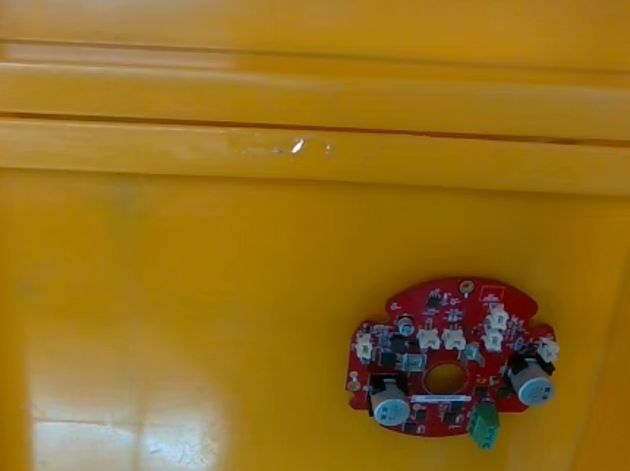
1. Looking from the glossy yellow bin at (169, 135) in the image, is the green connector at (484, 423) up or down?
Down
2. Which side of the image would the green connector at (484, 423) move toward on its way to the glossy yellow bin at (169, 135), the left or the right?
Left
3. For the red circuit board at (457, 310), the stationary target, which direction must the glossy yellow bin at (169, 135) be moved horizontally in the image?
Right
4. If the glossy yellow bin at (169, 135) stays put, does the green connector at (484, 423) need a nudge closer to the camera or farther from the camera to meet it?
Closer
